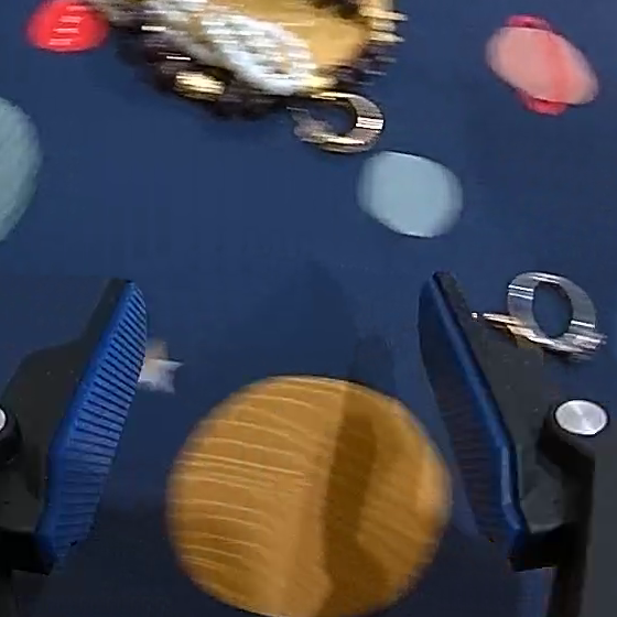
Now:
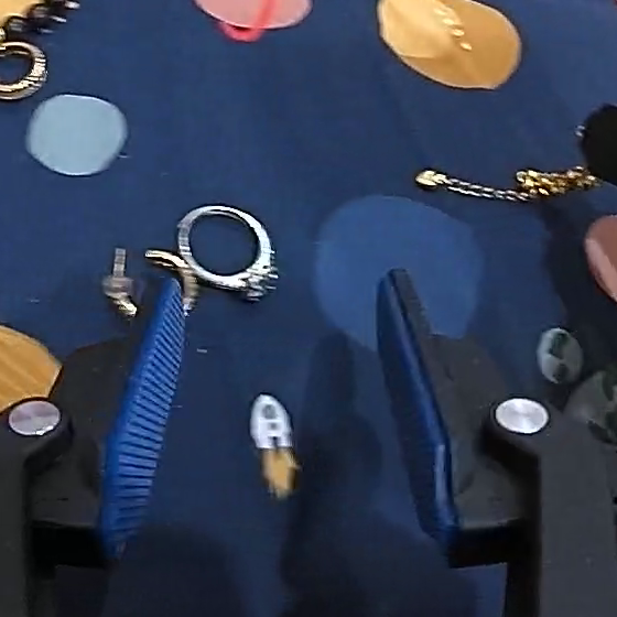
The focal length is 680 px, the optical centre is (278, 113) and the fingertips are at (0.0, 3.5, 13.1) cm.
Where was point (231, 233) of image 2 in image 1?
[553, 300]
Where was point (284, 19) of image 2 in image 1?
[578, 95]
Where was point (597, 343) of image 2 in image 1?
out of view
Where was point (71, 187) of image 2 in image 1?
[409, 247]
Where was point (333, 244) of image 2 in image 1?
out of view
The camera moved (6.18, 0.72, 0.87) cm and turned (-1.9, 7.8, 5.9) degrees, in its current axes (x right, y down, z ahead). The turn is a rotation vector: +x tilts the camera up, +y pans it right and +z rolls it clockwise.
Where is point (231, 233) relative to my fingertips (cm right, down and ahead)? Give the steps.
Match in image 1: (553, 300)
Lens distortion: too large to triangulate
Depth by eye: about 15.6 cm
Right of the camera = (x - centre x) * depth / focal length = (231 - 278) * 15.6 / 680 = -1.1 cm
Down from the camera = (y - centre y) * depth / focal length = (233 - 113) * 15.6 / 680 = 2.8 cm
Offset = (right, down, depth) - fingertips = (-1.1, 2.8, 15.6) - (0.0, 3.5, 13.1) = (-1.1, -0.7, 2.5) cm
Between the fingers? no
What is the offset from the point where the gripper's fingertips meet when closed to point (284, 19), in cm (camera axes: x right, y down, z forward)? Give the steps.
Match in image 1: (578, 95)
Lens distortion: too large to triangulate
Depth by eye: about 20.2 cm
Right of the camera = (x - centre x) * depth / focal length = (284 - 278) * 20.2 / 680 = 0.2 cm
Down from the camera = (y - centre y) * depth / focal length = (19 - 113) * 20.2 / 680 = -2.8 cm
Offset = (right, down, depth) - fingertips = (0.2, -2.8, 20.2) - (0.0, 3.5, 13.1) = (0.2, -6.3, 7.1) cm
Between the fingers? no
